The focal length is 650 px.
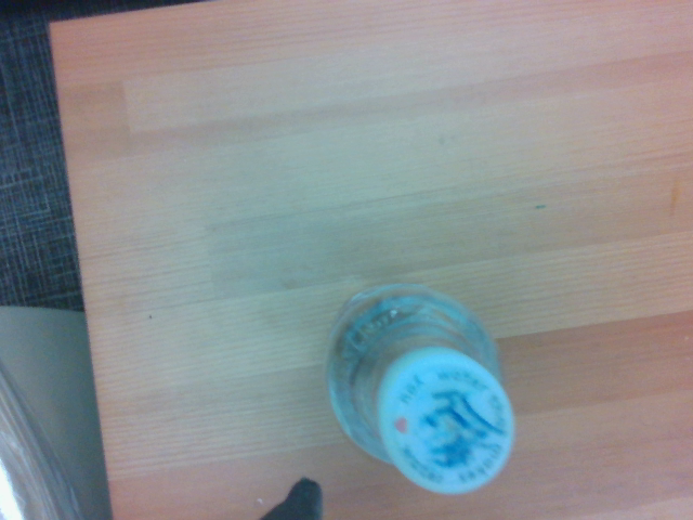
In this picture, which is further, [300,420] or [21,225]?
[21,225]

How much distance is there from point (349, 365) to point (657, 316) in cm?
21.1

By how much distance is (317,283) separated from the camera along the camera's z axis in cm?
34.4

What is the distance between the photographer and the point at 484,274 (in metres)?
0.35

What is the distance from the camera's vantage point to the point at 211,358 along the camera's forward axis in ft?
1.11

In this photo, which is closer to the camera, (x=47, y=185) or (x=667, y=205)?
(x=667, y=205)

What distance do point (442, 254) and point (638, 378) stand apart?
0.12m

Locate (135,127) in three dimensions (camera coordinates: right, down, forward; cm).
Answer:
(-11.2, -6.7, 34.8)

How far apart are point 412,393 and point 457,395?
0.036ft

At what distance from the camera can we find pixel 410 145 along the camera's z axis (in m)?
0.35

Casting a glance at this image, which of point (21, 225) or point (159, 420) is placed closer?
point (159, 420)

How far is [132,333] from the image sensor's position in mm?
339

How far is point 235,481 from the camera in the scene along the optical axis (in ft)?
1.10

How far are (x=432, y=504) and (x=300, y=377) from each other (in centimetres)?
9.3

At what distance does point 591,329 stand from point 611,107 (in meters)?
0.12

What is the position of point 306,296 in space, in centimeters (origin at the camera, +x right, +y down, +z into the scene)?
(-2.1, 2.2, 34.4)

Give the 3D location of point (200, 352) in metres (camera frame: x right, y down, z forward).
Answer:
(-0.076, 0.051, 0.340)

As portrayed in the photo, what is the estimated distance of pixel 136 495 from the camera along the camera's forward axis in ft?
1.09

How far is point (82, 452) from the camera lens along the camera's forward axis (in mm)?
548

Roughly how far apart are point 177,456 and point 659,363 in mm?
254

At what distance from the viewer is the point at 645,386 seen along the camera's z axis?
0.35 m
